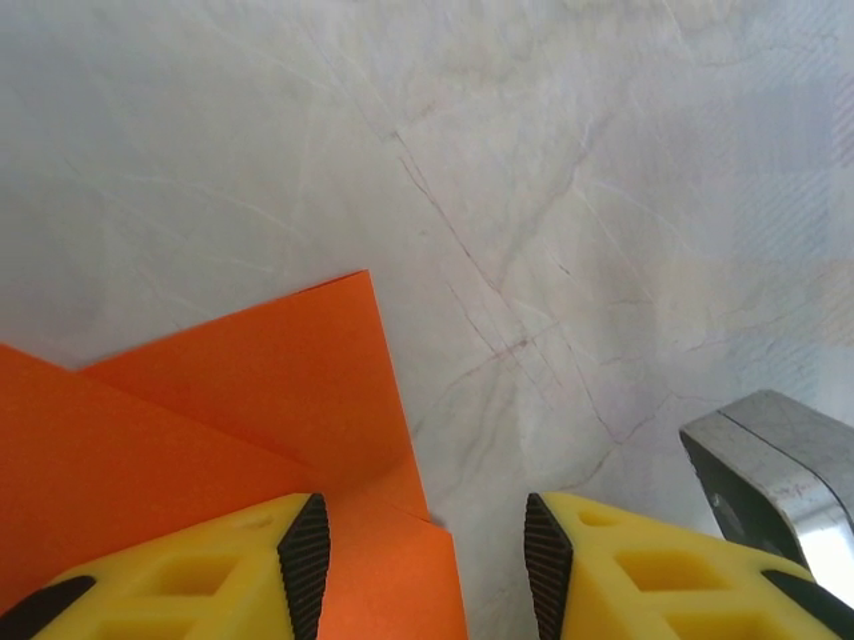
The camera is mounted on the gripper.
distance gripper fingertips→the orange sheet at <288, 374> in cm?
3.5
